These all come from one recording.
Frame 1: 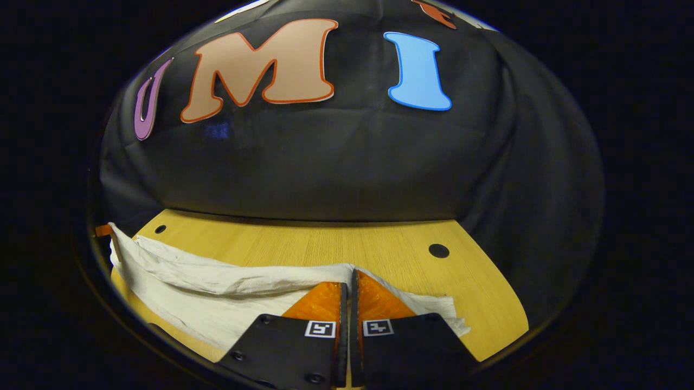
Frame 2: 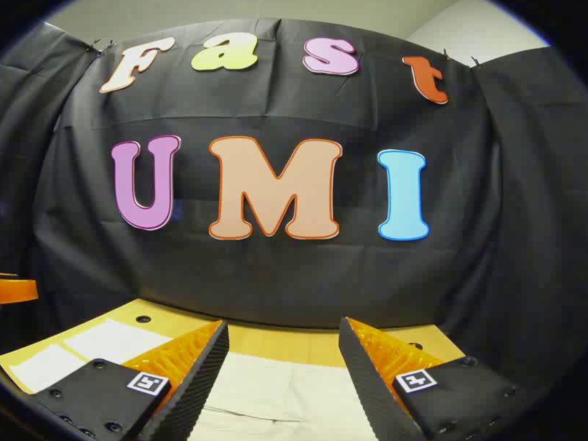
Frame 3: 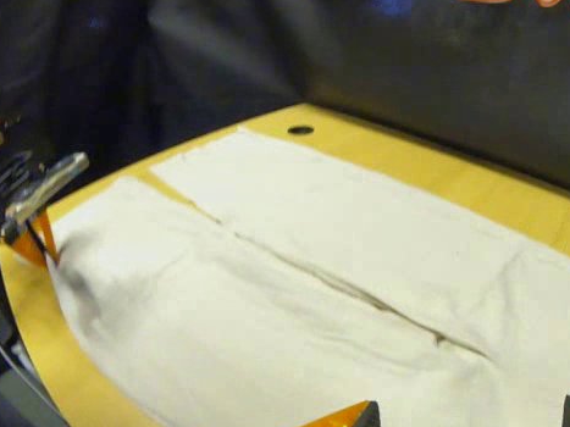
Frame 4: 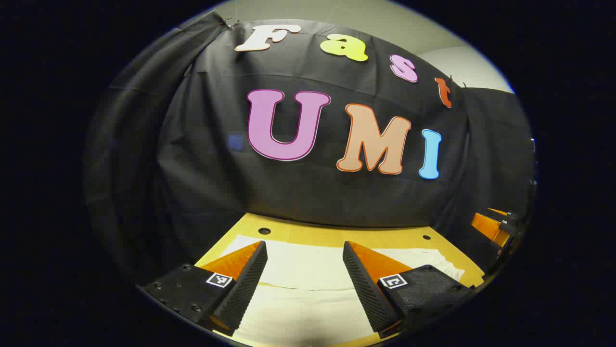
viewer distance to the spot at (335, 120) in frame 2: 0.57 metres
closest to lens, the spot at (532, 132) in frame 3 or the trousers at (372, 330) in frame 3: The trousers at (372, 330) in frame 3
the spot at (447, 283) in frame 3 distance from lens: 0.37 metres
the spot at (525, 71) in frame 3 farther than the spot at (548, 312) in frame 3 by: 0.14 metres
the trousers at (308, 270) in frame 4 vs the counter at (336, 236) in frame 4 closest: The trousers
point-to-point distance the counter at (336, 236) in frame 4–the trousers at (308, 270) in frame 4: 0.23 metres
